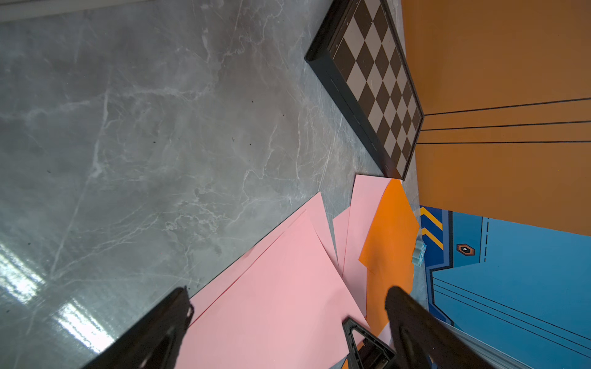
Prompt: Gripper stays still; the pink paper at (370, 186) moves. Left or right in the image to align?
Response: left

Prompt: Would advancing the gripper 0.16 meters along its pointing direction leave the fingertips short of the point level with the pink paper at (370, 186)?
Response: Yes.

